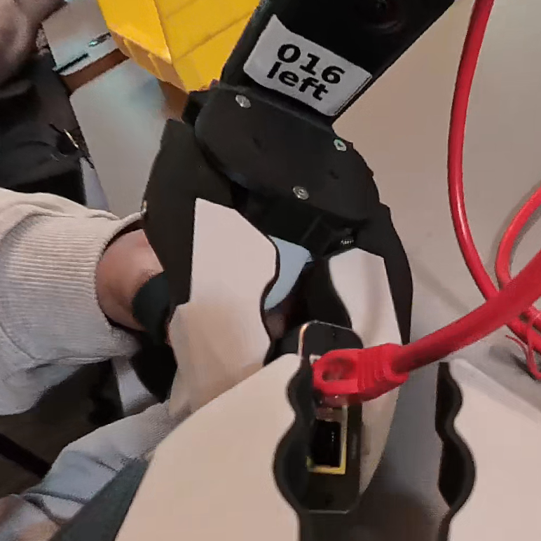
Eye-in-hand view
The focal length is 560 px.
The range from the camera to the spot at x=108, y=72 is 74.5 cm.
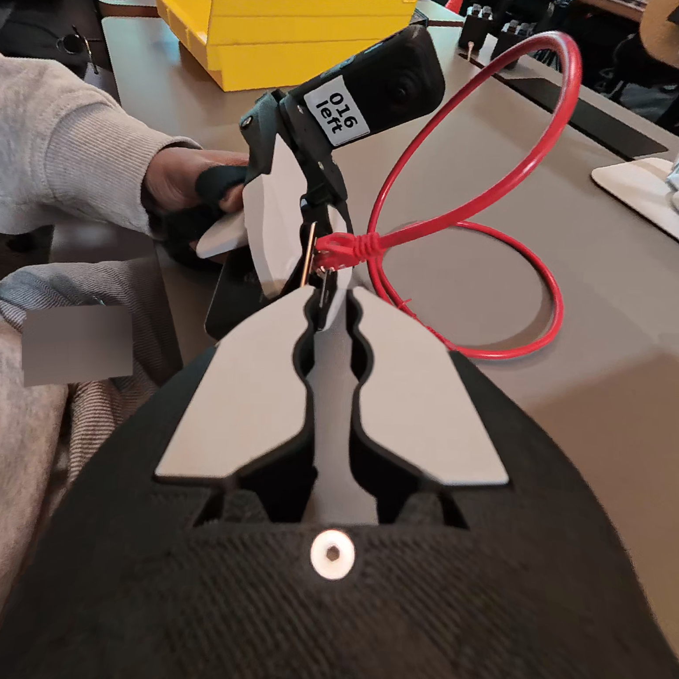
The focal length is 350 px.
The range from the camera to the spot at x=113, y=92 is 56.2 cm.
